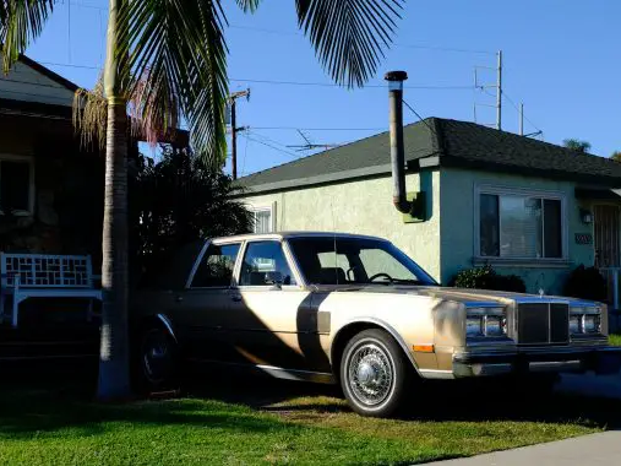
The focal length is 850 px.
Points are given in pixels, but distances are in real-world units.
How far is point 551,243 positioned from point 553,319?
9687mm

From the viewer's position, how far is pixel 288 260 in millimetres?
8255

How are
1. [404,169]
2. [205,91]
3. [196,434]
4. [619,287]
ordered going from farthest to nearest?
[619,287] > [404,169] > [205,91] > [196,434]

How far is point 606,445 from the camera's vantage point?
6.34m

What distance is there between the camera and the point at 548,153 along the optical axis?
17850 mm

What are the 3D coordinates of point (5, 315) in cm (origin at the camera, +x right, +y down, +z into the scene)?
(-367, 100, 1010)

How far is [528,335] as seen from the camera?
22.9 ft

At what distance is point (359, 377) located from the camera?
7196mm

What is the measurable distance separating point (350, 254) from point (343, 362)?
1715 millimetres

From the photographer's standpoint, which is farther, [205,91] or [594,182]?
[594,182]

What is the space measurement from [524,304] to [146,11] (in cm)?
392

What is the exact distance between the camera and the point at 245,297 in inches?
330

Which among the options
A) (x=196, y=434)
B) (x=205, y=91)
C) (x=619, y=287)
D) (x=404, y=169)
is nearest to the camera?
(x=196, y=434)

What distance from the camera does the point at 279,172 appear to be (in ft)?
64.4

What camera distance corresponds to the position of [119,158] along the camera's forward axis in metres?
8.11

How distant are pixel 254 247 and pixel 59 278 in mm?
3445

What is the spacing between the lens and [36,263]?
1070 cm

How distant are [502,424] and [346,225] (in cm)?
974

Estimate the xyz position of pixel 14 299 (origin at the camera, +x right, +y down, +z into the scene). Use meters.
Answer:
(-3.47, 0.78, 9.83)

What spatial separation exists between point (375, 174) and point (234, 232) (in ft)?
15.1

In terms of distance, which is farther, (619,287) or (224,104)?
(619,287)

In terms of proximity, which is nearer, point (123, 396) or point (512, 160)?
point (123, 396)

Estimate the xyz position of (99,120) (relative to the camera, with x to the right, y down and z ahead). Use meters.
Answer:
(-2.28, -1.21, 9.12)
